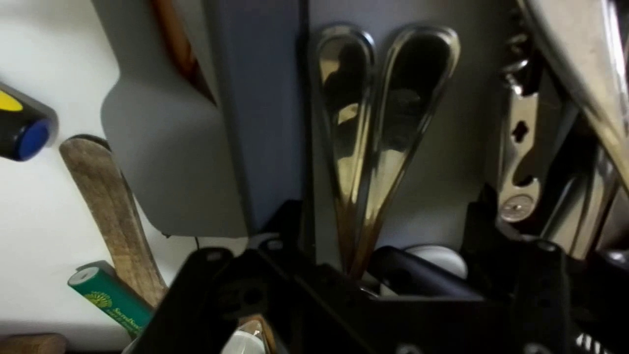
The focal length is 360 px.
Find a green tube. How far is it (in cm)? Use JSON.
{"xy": [95, 284], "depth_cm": 22.1}
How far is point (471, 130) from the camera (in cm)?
15.4
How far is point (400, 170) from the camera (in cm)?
15.5
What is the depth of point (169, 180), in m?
0.17
